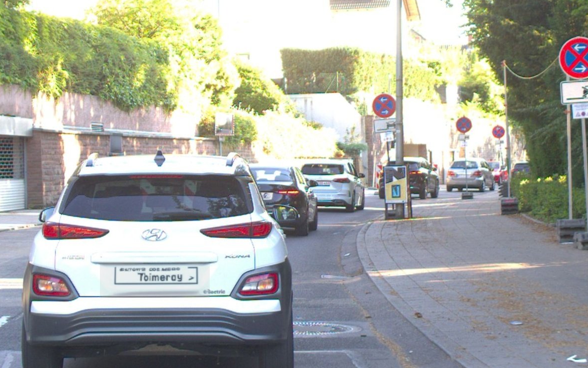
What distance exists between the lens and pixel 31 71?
49.1m

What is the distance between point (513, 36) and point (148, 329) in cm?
3164

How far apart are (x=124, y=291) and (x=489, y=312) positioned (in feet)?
19.7

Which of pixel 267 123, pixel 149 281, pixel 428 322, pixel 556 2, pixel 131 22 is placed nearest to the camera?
pixel 149 281

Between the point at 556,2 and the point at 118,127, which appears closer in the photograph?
the point at 556,2

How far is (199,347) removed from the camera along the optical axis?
10576mm

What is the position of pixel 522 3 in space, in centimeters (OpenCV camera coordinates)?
(559, -438, 4180)

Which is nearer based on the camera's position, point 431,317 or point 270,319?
point 270,319

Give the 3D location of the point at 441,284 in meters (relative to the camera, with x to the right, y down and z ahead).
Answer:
(1.65, 1.11, 19.13)

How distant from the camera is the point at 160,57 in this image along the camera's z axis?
6370cm

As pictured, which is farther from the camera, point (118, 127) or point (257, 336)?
point (118, 127)

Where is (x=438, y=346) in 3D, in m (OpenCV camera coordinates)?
(1.15, 1.28, 13.61)

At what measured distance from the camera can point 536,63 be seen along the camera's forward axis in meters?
40.9

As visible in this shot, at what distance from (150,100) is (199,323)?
51.4 meters

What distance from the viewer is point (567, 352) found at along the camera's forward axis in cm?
1243

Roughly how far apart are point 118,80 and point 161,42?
281 inches

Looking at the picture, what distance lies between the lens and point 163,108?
6389 cm

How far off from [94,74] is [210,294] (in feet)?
149

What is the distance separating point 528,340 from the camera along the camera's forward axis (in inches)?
524

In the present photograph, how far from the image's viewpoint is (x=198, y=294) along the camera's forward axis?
10.5 metres

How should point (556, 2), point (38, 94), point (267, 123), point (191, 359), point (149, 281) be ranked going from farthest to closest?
point (267, 123) → point (38, 94) → point (556, 2) → point (191, 359) → point (149, 281)

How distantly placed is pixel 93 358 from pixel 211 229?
1.19m

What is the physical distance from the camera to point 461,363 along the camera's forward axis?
486 inches
